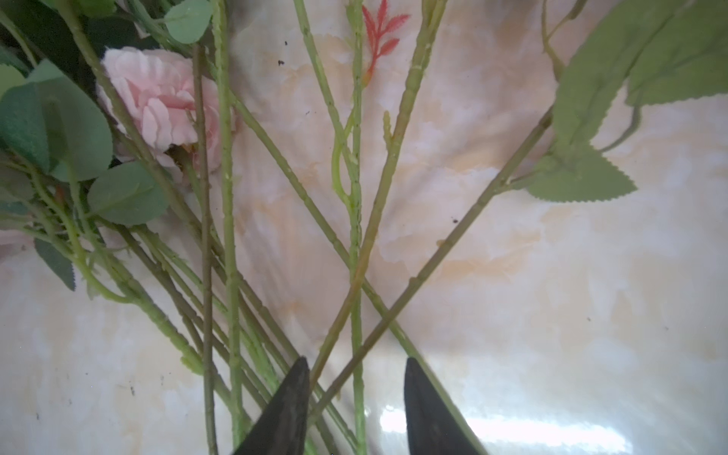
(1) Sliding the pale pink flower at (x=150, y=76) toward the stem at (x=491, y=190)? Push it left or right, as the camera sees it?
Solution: Right
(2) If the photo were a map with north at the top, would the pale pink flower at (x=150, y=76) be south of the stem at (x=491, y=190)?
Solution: No
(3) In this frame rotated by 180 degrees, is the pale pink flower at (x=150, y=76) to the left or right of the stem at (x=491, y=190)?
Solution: Right
